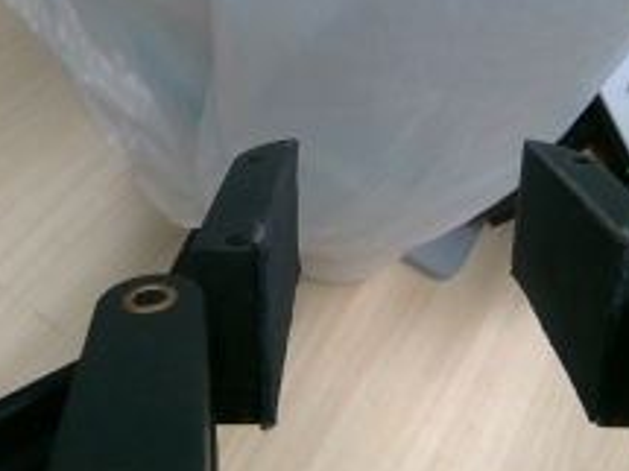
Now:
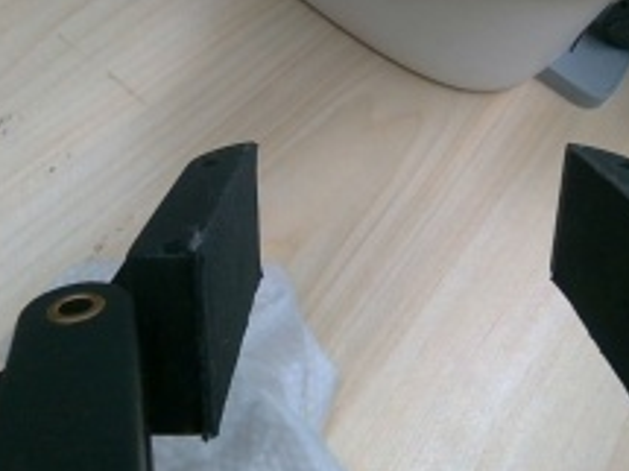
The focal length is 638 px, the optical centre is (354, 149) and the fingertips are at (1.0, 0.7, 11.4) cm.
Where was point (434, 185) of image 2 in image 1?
[307, 375]
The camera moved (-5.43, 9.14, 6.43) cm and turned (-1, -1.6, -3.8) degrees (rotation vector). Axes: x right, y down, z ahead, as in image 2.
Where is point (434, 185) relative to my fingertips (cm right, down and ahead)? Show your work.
In image 1: (307, 375)
Lens distortion: small
Without the rotation = (307, 375) rotated by (1, 1.6, 3.8) degrees = (311, 359)
Parallax in y = 359 − 185 = 174 px
Pixels from centre = 359 − 149 = 210 px
Depth = (focal length × move down − pixels from centre × move ahead) ÷ parallax = (638 × 9.14 − 210 × 6.43) ÷ 174 = (5831.32 − 1350.3) ÷ 174 = 4481.02 ÷ 174 = 25.8 cm
Right of the camera = (x − centre x) × depth ÷ focal length = (434 − 354) × 25.8 ÷ 638 = 3.2 cm
Down from the camera = (y − centre y) × depth ÷ focal length = (185 − 149) × 25.8 ÷ 638 = 1.5 cm
Offset = (right, down, depth) − fingertips = (3.2, 1.5, 25.8) − (1.0, 0.7, 11.4) = (2.2, 0.8, 14.4) cm
Would the fingertips close on that exact spot? no
